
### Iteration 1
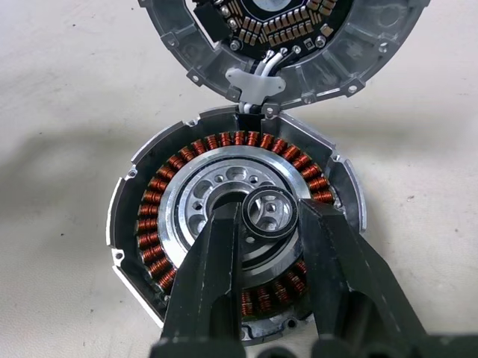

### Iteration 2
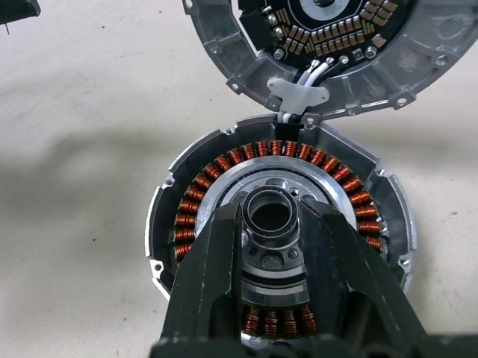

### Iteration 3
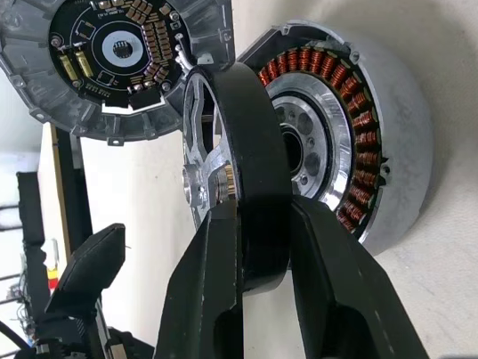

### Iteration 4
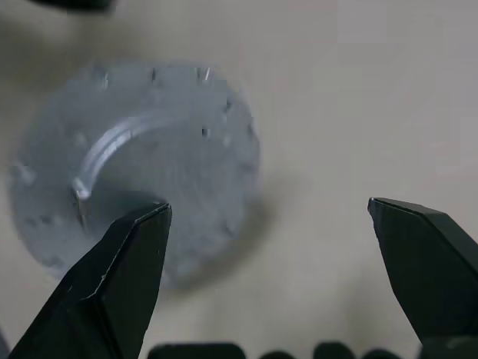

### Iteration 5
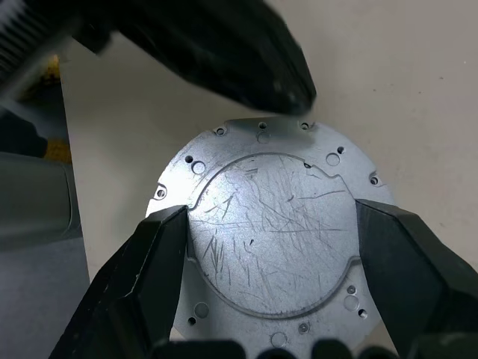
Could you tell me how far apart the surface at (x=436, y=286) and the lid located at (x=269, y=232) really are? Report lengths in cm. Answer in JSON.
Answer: {"value_cm": 4.9}
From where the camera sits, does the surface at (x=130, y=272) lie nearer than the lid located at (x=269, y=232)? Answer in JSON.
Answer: {"value": true}
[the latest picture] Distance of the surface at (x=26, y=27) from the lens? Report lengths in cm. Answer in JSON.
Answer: {"value_cm": 7.2}
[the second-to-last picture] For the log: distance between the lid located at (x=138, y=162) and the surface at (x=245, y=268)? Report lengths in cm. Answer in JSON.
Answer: {"value_cm": 9.2}
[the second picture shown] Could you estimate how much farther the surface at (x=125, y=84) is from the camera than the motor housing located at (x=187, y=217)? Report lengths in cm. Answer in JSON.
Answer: {"value_cm": 7.1}
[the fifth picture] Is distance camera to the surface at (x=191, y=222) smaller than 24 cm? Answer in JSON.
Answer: {"value": true}
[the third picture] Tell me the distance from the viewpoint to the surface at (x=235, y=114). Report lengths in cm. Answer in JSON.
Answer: {"value_cm": 9.2}
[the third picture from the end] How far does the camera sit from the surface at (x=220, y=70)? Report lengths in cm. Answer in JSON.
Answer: {"value_cm": 10.6}
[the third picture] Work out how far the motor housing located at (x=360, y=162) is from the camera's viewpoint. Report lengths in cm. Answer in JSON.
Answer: {"value_cm": 11.2}
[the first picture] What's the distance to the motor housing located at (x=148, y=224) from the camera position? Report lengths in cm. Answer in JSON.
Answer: {"value_cm": 11.5}
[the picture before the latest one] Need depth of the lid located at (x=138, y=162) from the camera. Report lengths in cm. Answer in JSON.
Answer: {"value_cm": 9.8}
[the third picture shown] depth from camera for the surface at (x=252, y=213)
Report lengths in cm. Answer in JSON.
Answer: {"value_cm": 8.8}
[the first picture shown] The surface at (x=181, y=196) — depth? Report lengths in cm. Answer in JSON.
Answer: {"value_cm": 11.7}
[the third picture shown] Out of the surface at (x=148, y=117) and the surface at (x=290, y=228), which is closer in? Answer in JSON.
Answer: {"value": "surface at (x=290, y=228)"}
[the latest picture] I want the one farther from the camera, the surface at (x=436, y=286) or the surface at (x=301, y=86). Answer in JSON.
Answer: {"value": "surface at (x=301, y=86)"}
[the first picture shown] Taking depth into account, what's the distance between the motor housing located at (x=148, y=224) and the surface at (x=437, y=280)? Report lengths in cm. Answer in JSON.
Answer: {"value_cm": 11.7}
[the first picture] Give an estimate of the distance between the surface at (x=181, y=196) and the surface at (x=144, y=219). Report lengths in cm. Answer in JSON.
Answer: {"value_cm": 1.7}
